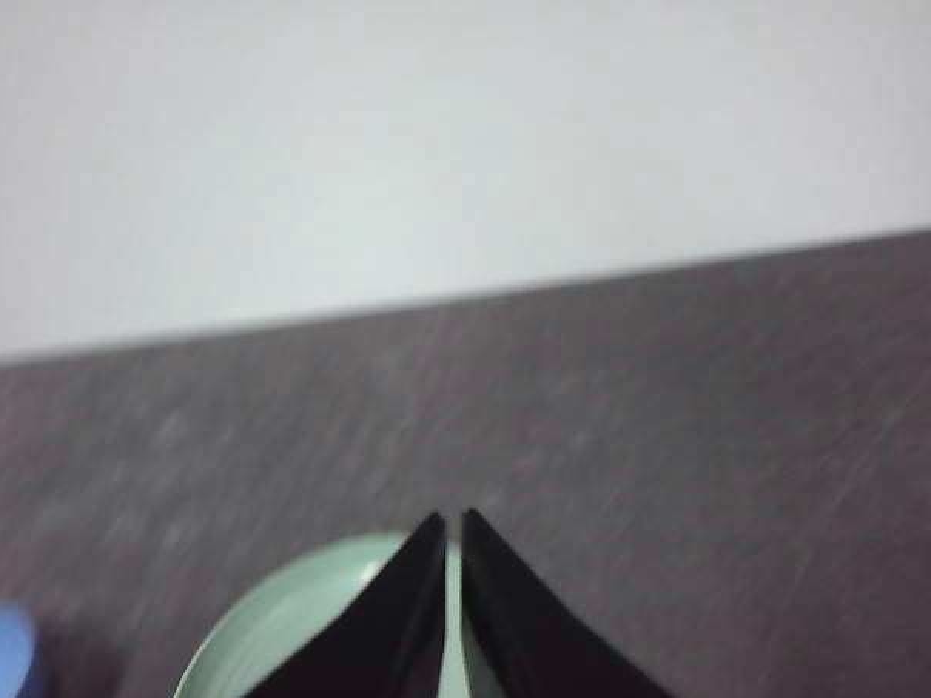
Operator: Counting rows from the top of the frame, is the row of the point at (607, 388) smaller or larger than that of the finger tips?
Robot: Smaller
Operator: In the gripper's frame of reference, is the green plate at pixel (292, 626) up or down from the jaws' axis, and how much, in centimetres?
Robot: Down 24.0 centimetres
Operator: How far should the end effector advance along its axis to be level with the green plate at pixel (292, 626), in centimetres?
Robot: ~24.8 centimetres
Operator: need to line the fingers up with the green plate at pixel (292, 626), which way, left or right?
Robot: Left
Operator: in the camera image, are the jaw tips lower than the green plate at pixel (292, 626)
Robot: No
